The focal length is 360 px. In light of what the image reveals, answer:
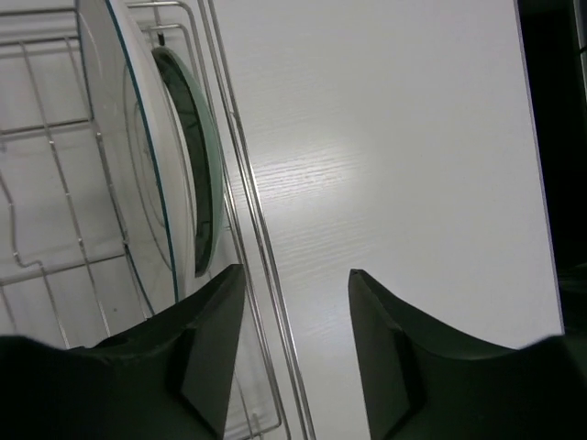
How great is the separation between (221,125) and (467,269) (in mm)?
309

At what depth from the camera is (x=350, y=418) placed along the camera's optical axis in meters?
0.38

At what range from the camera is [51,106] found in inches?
11.30

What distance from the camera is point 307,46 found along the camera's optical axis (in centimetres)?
34.3

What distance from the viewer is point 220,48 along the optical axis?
1.051 ft

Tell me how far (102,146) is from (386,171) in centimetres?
26.5

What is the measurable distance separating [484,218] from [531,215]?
0.07 meters

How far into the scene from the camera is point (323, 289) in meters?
0.36

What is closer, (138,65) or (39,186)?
(138,65)

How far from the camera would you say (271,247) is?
1.130 feet

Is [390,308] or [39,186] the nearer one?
[390,308]

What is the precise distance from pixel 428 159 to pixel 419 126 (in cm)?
3.6

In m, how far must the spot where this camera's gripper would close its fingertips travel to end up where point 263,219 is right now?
0.20

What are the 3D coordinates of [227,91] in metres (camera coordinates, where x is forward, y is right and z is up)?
(0.324, -0.066, 0.120)

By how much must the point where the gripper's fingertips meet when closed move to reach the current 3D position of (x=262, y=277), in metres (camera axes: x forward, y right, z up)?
(0.195, -0.033, -0.029)

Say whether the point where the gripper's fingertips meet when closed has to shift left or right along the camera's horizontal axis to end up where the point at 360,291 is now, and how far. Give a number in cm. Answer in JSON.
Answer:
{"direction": "right", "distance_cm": 2.3}

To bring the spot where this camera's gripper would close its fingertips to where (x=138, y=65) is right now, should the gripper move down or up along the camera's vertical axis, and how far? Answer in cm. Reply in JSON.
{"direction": "up", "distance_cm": 7.8}

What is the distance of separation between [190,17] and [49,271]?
0.807 ft

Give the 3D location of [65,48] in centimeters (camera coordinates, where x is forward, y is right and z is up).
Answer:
(28.7, -18.9, 14.2)

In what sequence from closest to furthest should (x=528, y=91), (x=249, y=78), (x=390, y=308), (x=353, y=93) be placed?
(x=390, y=308), (x=249, y=78), (x=353, y=93), (x=528, y=91)

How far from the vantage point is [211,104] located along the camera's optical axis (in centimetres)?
32.1

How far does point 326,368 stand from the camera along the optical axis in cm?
36.8

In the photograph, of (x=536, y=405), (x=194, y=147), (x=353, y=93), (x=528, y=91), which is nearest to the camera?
(x=536, y=405)

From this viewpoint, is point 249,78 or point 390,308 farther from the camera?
point 249,78

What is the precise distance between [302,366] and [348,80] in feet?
0.95

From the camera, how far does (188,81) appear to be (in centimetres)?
18.3

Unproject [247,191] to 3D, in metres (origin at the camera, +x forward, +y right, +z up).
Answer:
(0.335, -0.049, 0.031)
